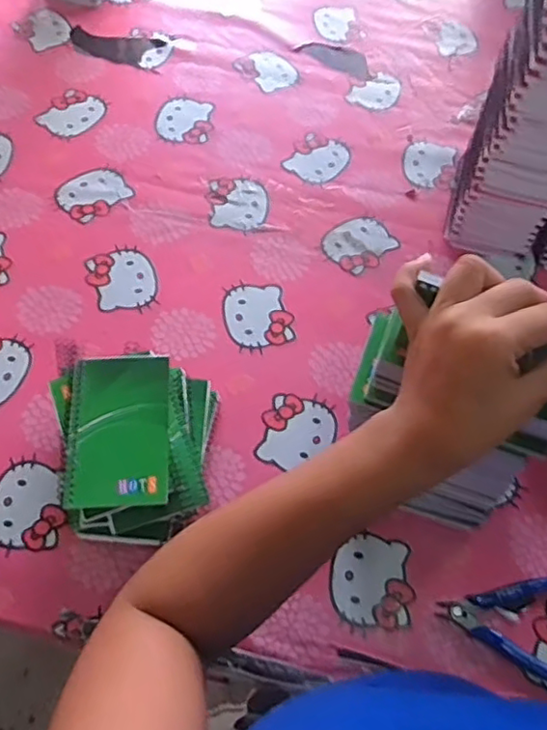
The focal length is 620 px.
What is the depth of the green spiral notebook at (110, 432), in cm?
51.8
